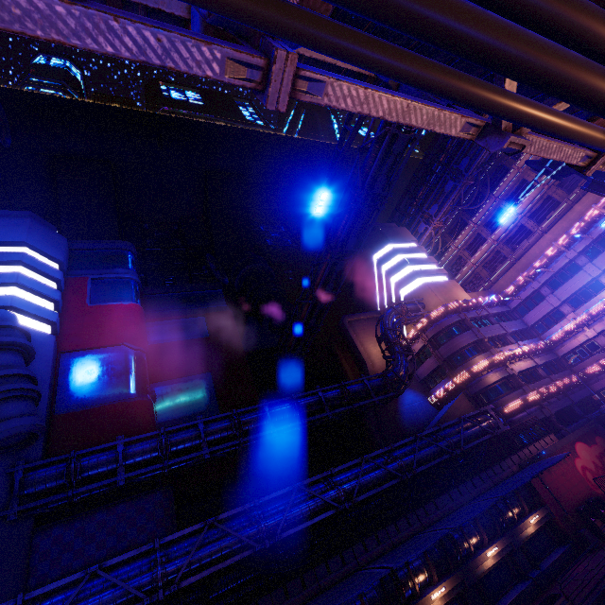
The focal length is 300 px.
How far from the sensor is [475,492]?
2219cm

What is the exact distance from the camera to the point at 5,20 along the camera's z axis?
152 centimetres

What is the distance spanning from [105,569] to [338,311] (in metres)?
57.6

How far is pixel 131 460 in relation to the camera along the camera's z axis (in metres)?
19.6

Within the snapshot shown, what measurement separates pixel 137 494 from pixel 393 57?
24708 millimetres

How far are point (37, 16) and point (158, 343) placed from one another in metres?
38.4

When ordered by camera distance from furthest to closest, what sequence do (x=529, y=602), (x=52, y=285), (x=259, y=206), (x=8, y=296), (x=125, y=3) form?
1. (x=259, y=206)
2. (x=52, y=285)
3. (x=8, y=296)
4. (x=529, y=602)
5. (x=125, y=3)

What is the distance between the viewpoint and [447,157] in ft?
162

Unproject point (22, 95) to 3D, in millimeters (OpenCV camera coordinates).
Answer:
(-47457, -35133, 51219)

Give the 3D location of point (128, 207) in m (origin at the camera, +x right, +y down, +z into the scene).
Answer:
(-35.91, -19.56, 62.28)

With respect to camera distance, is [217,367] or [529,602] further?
[217,367]

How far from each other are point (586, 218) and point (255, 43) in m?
44.6

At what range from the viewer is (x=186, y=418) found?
31484 millimetres

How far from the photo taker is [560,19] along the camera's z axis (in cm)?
112

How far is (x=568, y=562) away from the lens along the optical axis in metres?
20.8

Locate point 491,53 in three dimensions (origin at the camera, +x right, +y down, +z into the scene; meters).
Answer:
(0.64, -0.85, 1.03)

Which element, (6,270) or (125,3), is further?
(6,270)

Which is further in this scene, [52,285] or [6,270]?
[52,285]

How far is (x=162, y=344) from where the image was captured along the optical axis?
3603 cm

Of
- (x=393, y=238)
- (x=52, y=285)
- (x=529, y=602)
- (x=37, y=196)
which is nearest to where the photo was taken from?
(x=529, y=602)

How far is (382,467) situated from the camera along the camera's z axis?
787 inches

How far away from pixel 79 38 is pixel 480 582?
2881 centimetres

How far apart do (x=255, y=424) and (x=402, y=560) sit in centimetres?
1260
